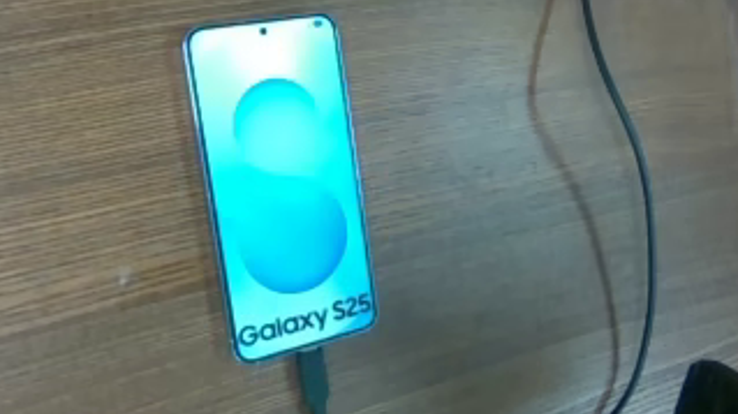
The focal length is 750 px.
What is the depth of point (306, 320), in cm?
33.3
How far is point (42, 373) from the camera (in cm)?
29.7
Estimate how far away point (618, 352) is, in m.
0.42
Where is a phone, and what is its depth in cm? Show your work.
Position in the image: (264, 72)
Endpoints: (257, 21), (307, 345)
Span in pixels = √((307 − 257)² + (345 − 21)²) = 328 px
Real span ≈ 14.5 cm
Distance = focal length × real span / span in pixels = 750 × 14.5 / 328 = 33.2 cm
